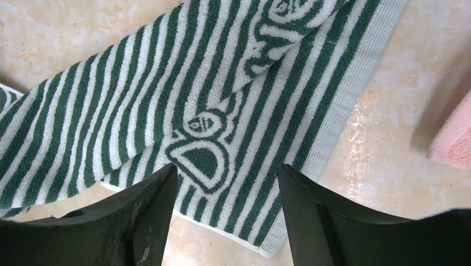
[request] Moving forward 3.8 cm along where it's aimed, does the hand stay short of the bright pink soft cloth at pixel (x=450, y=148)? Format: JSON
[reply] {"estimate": false}
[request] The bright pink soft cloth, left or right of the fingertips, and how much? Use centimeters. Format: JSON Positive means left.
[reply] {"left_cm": -15.2}
